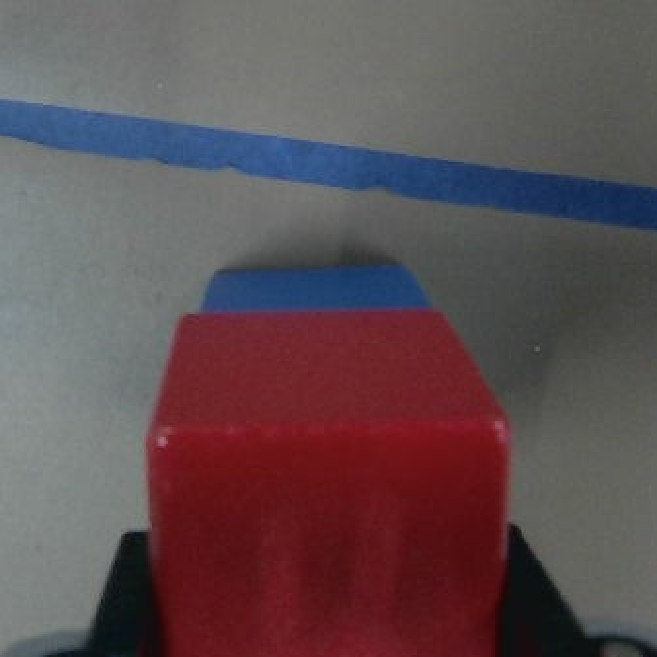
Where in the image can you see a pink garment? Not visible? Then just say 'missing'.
missing

Does the photo show a blue block? (Y/N)
Y

Work out how far the gripper fingertips are from the red block at [324, 503]. Answer in m. A rough figure will do. Not visible? Then just say 'missing'.
0.04

